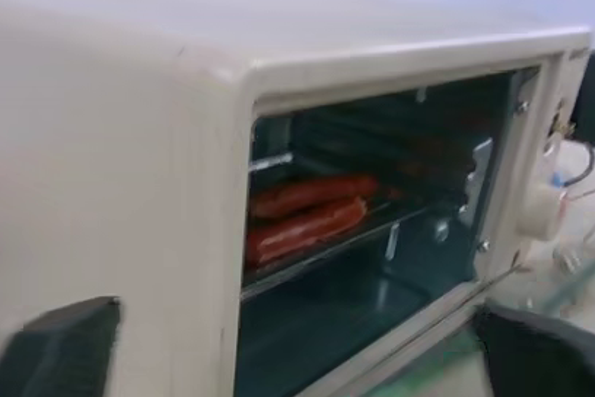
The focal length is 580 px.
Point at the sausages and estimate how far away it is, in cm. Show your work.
Position in the image: (308, 216)
Edges: (299, 213), (311, 248)
Size in pixels = sqrt((311 - 299)^2 + (248 - 213)^2) = 37 px
Actual size: about 2.2 cm
Depth = focal length * actual size / size in pixels = 580 * 2.2 / 37 = 34.5 cm
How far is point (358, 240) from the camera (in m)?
0.352
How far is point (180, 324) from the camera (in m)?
0.201
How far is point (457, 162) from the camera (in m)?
0.393
